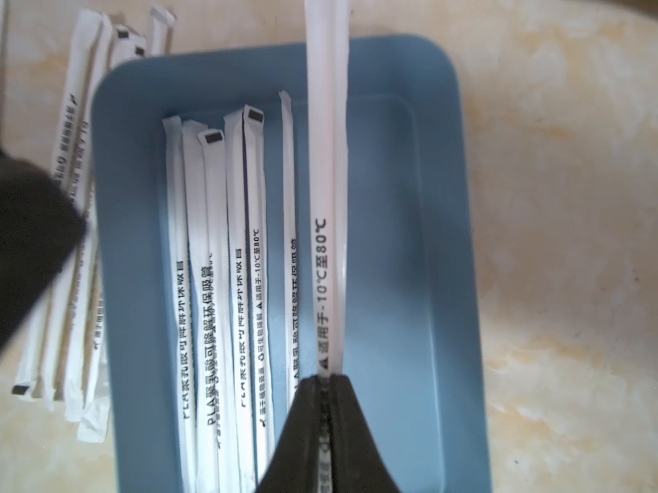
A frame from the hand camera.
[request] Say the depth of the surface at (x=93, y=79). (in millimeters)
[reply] Roughly 181mm
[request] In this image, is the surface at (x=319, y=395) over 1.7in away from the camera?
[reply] Yes
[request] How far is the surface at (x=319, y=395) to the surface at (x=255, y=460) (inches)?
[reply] Roughly 5.0in
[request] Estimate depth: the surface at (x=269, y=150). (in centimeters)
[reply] Roughly 18.1cm
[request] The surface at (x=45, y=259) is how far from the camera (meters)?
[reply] Roughly 0.059m
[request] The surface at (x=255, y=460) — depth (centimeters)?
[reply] Roughly 17.5cm
